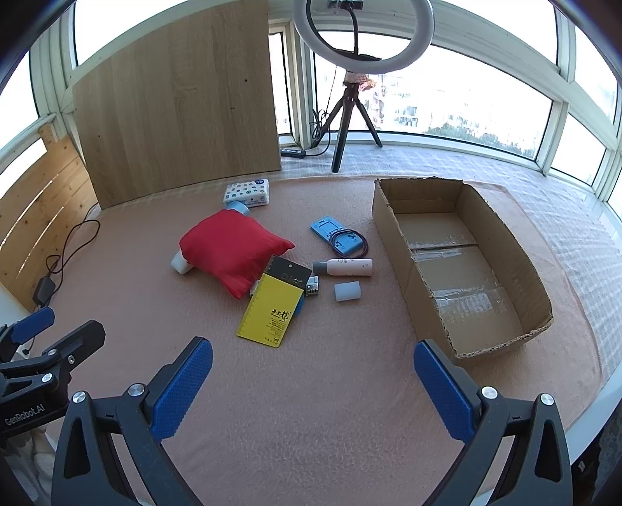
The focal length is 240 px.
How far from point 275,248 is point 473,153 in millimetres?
661

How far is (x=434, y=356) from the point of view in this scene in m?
0.085

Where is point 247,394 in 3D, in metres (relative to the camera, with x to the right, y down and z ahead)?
(-0.063, 0.120, 0.205)

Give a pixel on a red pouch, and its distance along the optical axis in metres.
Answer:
[233,249], 0.263 metres

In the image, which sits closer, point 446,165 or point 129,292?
point 129,292

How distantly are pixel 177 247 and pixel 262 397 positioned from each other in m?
0.269

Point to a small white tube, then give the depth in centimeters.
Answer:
(344,267), 27.7 centimeters

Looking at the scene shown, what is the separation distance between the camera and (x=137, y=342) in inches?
9.36

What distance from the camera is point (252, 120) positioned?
390mm

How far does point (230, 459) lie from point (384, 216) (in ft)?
1.056

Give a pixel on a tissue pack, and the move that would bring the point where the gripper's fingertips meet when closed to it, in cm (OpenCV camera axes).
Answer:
(247, 193), offset (-10.7, -16.2, 23.8)

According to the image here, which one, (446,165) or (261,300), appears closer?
(261,300)

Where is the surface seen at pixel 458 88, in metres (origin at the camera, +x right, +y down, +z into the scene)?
(0.401, -0.500, 0.421)

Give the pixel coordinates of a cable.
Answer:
[338, 238]

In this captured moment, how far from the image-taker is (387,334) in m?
0.237

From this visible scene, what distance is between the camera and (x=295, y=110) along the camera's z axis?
463 mm

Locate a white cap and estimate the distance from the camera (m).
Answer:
[347, 291], 0.261 m

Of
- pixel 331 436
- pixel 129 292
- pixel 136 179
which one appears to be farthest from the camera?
pixel 136 179

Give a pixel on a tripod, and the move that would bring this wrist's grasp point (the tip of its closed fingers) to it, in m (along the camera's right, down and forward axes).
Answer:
[350,97], offset (0.076, -0.387, 0.263)

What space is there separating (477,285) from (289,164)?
16.65 inches

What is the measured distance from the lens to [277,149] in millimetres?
436

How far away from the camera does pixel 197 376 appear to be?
3.43 inches

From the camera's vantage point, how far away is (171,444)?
16.4 cm
